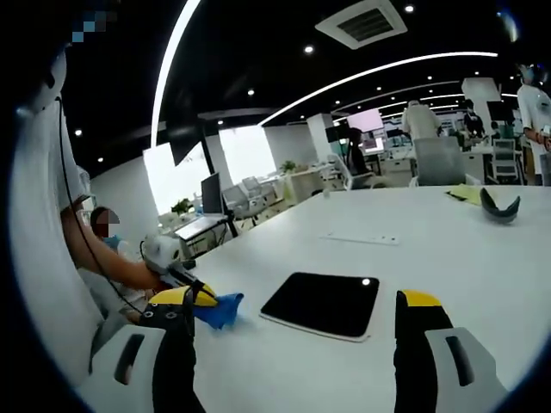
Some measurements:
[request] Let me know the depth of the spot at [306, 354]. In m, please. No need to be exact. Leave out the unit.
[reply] 0.22
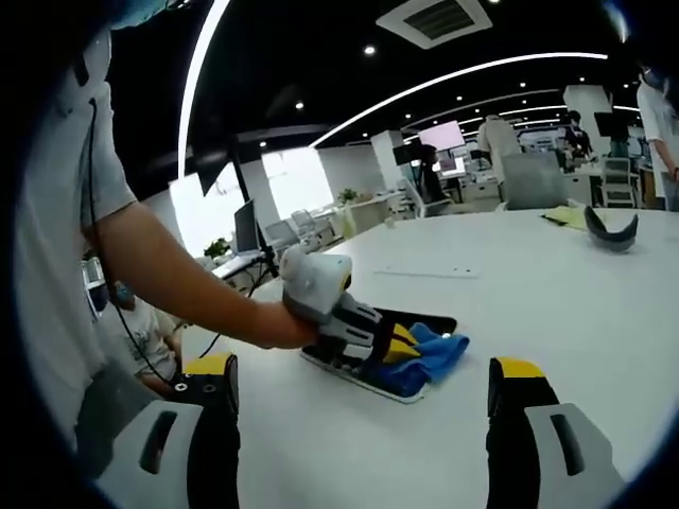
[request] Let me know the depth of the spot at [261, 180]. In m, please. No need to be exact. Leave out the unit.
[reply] 4.60
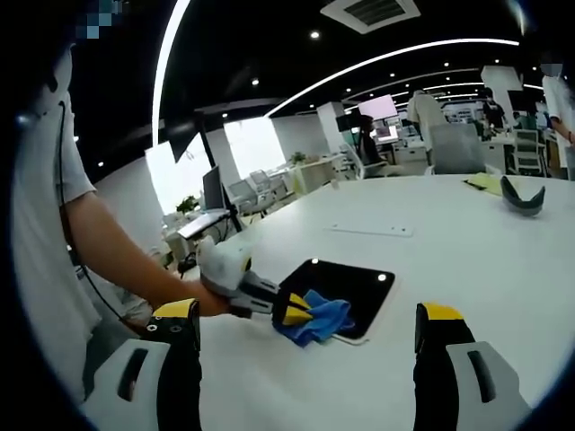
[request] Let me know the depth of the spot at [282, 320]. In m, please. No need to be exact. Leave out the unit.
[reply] 0.25
